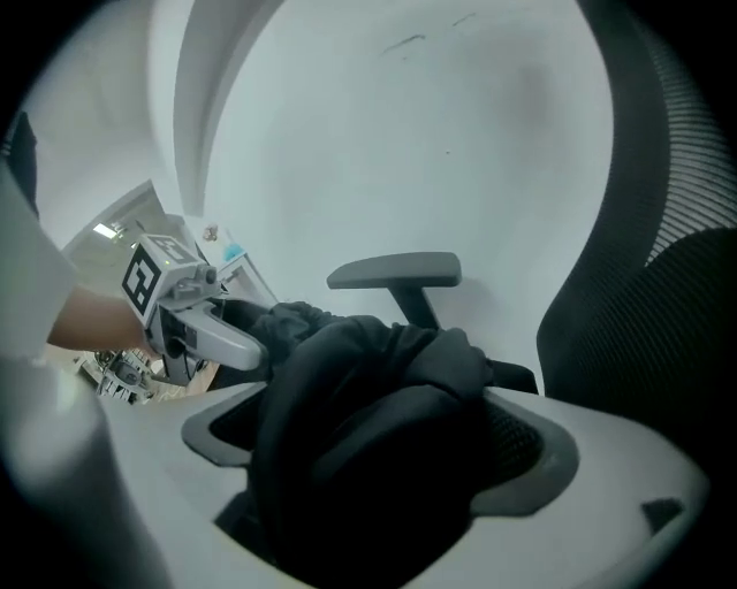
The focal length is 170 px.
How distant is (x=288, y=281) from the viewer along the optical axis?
0.872 metres

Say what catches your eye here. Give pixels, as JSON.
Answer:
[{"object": "bag", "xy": [370, 391]}]

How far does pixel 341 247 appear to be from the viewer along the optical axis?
1.570 feet

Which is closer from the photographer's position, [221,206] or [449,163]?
[449,163]

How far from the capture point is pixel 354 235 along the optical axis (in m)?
0.422

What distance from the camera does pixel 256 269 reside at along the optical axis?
109.9cm

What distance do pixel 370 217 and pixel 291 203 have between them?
11.07 inches

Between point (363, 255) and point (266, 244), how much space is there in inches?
23.03

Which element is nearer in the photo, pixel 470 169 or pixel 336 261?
pixel 470 169

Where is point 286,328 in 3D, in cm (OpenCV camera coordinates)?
(-8.5, 3.2, 16.8)

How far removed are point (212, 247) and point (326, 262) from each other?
42.19 inches

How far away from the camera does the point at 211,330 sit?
0.094 m

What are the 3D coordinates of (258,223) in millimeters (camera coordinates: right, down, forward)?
(-494, -329, 670)

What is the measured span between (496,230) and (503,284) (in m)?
0.108

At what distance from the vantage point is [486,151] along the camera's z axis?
0.174 metres

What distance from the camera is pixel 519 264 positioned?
0.243 meters

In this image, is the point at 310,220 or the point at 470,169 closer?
the point at 470,169

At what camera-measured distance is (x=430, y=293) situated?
40.1 centimetres
